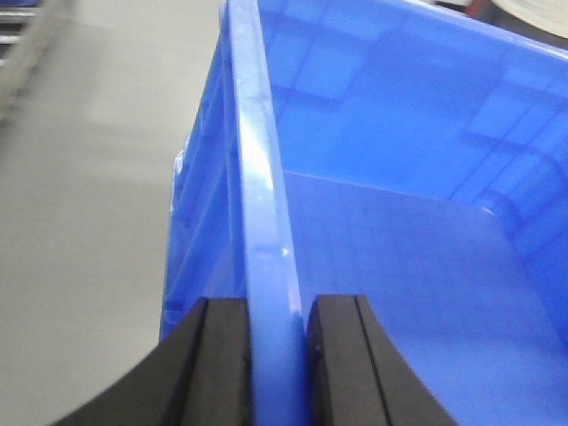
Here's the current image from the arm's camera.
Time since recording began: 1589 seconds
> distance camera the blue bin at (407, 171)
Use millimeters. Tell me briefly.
Roughly 403 mm from the viewpoint.
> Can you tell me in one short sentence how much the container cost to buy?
I can't tell its price from this photo.
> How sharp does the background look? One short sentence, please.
The background looks soft and blurry.
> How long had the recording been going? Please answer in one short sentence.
The recording had been going for 1589 seconds.
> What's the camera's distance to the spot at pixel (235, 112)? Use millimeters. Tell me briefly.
Looks like 149 mm.
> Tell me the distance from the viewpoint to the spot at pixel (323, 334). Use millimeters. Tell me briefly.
96 mm, roughly.
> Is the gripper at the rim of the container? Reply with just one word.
Yes
